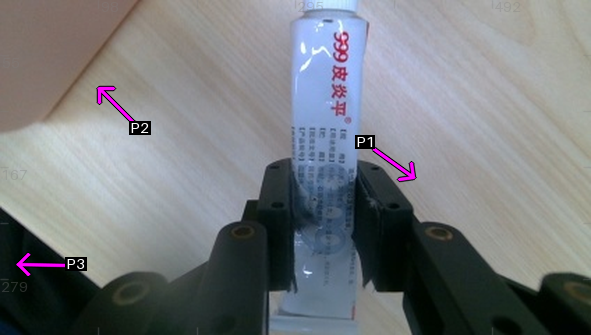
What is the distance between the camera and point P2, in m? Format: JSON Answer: {"estimate_m": 0.14}
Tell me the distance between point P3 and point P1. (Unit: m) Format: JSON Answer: {"estimate_m": 0.28}
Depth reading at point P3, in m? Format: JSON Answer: {"estimate_m": 0.22}
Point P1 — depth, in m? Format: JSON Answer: {"estimate_m": 0.15}
